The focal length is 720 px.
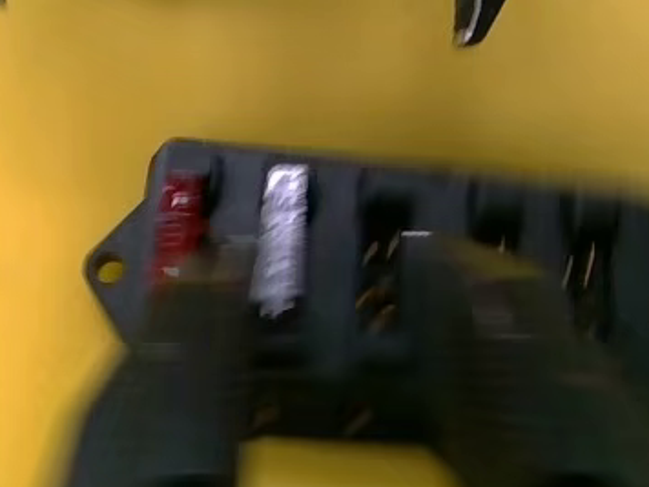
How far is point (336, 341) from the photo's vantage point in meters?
0.103

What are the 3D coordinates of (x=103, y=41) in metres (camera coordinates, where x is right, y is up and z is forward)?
(-0.043, 0.039, 0.133)

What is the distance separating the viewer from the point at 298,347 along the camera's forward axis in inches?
4.05

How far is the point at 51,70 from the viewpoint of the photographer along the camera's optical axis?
0.129 meters

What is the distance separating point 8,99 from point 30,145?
1.0 centimetres

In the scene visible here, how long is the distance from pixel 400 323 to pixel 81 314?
0.054 metres

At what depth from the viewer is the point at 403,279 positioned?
0.338 ft

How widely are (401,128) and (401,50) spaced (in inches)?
0.65

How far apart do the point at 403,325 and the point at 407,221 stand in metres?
0.017

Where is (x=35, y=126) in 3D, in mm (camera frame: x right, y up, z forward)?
(-53, 21, 126)

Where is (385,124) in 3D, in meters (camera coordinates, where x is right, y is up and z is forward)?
(0.012, 0.023, 0.138)

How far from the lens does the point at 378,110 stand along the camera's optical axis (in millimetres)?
139

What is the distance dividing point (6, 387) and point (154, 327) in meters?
0.054

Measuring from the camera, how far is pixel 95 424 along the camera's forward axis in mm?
63

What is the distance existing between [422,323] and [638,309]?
1.53 inches

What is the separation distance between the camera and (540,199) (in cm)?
11.6

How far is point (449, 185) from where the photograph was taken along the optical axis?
0.376 ft

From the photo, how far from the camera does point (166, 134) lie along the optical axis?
13.0 cm
